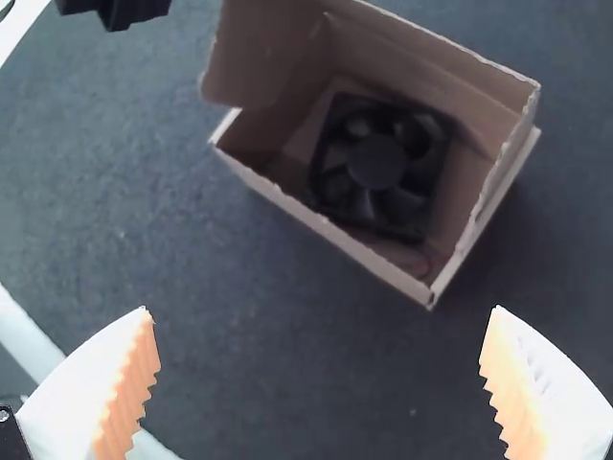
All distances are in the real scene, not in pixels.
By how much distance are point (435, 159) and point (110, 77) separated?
32.2 cm

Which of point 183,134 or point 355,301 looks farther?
point 183,134

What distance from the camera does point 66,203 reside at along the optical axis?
1.454 ft

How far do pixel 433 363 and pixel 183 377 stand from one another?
19.0 cm

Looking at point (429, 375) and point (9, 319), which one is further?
point (9, 319)

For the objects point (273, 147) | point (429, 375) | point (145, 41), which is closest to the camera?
point (429, 375)

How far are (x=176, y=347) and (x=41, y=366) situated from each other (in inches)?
5.98

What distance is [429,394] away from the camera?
357 mm

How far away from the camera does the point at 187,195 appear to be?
42.2 cm

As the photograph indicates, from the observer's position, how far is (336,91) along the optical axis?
413 mm

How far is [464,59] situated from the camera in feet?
0.984

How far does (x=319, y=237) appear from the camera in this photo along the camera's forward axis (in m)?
0.396

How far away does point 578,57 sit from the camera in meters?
0.395

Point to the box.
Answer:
(288, 205)

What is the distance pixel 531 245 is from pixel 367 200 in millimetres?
130

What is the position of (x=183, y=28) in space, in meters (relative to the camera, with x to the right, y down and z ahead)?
(-0.128, -0.209, 0.464)

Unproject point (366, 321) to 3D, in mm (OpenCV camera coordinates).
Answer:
(38, 58, 376)

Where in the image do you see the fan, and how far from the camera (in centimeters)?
[380,170], 36.7 centimeters

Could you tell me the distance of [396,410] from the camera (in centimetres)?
35.9
